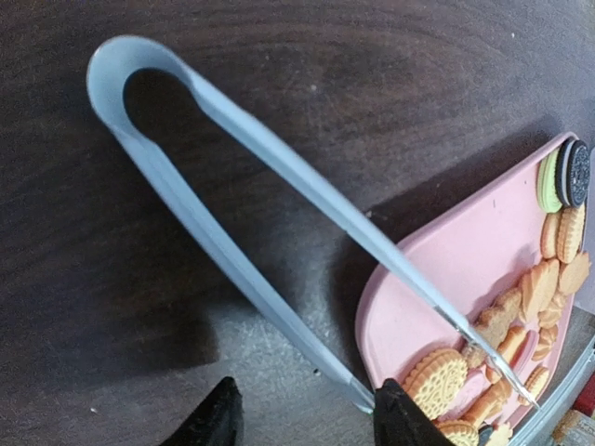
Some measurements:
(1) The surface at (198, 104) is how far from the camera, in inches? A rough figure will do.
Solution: The depth is 3 inches.
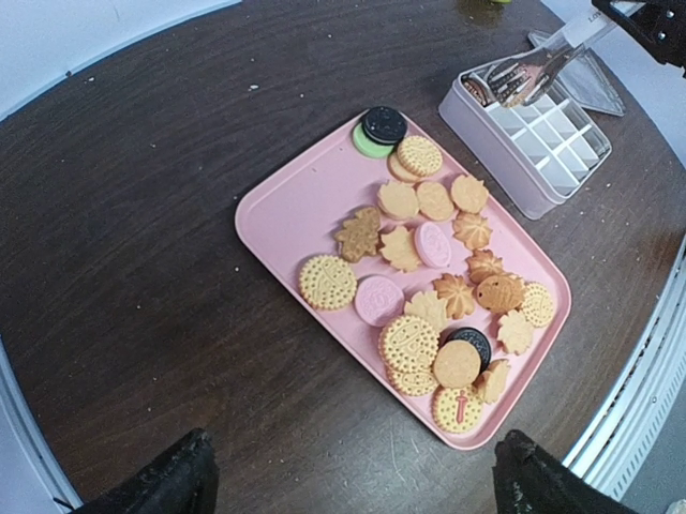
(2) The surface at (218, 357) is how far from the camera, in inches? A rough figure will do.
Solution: The depth is 11 inches.
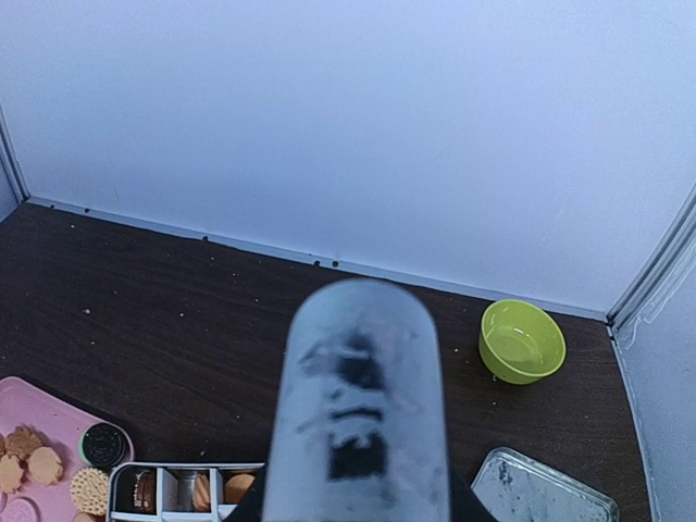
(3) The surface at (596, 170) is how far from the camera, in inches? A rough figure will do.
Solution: The depth is 15 inches.
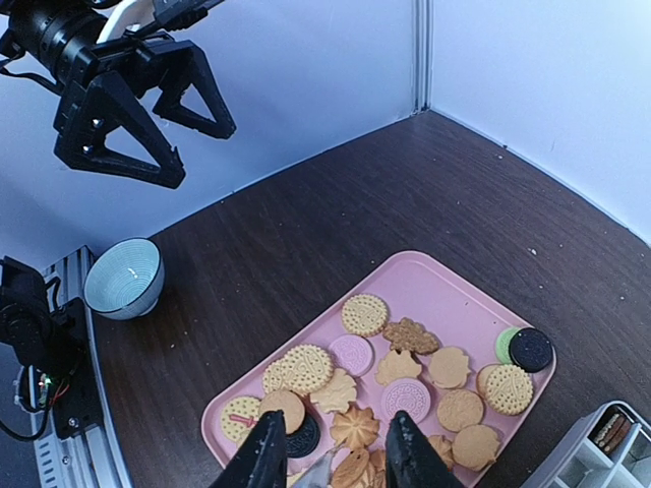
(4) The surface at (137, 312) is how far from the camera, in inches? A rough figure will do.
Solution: The depth is 14 inches.
